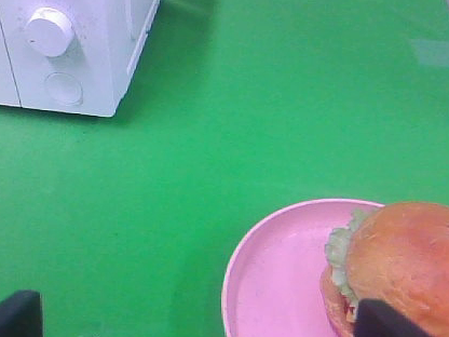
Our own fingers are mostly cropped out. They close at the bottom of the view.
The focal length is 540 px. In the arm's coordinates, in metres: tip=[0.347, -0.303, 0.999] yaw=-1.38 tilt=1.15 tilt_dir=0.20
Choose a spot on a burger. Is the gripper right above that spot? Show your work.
Burger: at (425, 270)
Where the gripper would land: below the image
Gap right in the image ≈ 0.130 m
Gap up in the image ≈ 0.125 m
Image right, in the arm's axes = (cos(yaw), sin(yaw)) = (cos(-1.38), sin(-1.38)) = (0.190, -0.982)
Image up, in the arm's axes = (-sin(yaw), cos(yaw)) = (0.982, 0.190)
Move = gap right · image right + gap up · image up = 0.130 · (0.190, -0.982) + 0.125 · (0.982, 0.190) = (0.147, -0.104) m
Target = tip + move = (0.347, -0.303) + (0.147, -0.104) = (0.494, -0.407) m
Distance to move = √(0.147² + (-0.104)²) = 0.180 m
Lined up (within 0.02 m)? 0.180 ≥ 0.02, so no
